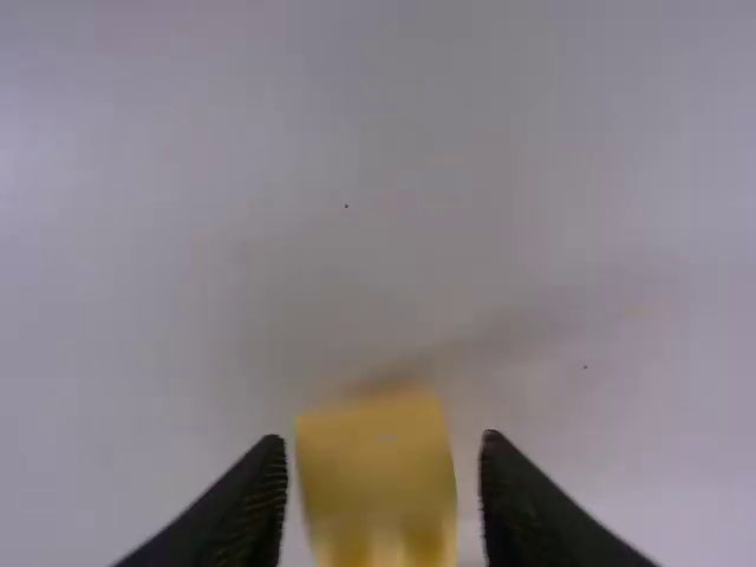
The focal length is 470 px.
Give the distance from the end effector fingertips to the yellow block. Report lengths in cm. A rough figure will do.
Approximately 1 centimeter.
